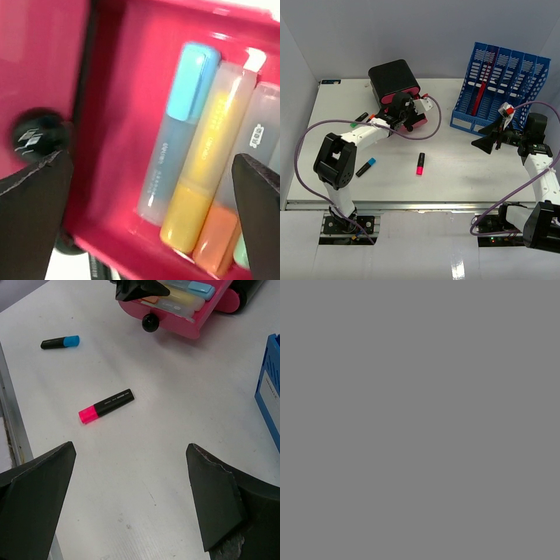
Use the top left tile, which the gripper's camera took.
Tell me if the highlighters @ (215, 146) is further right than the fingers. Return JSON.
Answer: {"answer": true}
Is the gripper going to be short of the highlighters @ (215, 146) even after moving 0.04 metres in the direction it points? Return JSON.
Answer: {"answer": false}
